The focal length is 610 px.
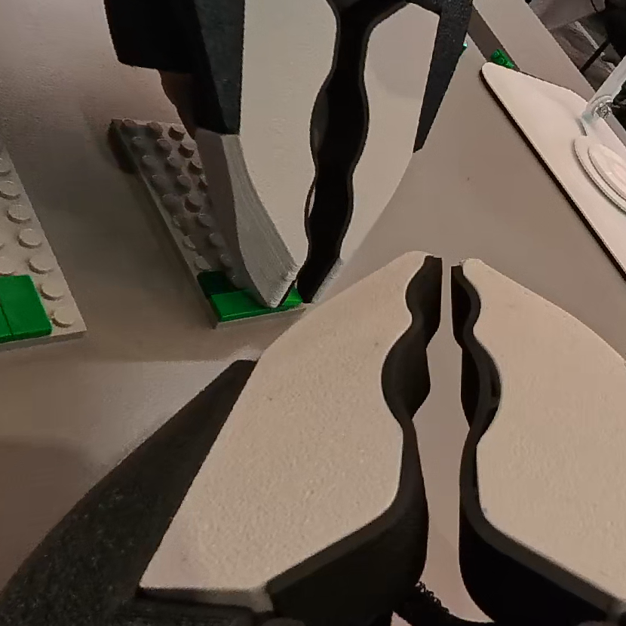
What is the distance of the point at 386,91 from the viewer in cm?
17.0

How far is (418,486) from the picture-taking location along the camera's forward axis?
76 millimetres

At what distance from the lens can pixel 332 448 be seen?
81 millimetres

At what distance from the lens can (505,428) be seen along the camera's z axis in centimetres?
7.9

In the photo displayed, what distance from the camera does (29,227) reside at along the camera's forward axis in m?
0.175

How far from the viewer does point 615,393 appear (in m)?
0.082

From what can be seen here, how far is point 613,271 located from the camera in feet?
1.116

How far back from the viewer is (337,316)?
0.106m

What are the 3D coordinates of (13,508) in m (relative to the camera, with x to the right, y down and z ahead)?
(-0.056, 0.039, 0.137)

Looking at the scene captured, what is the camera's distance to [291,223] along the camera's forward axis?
16.7cm
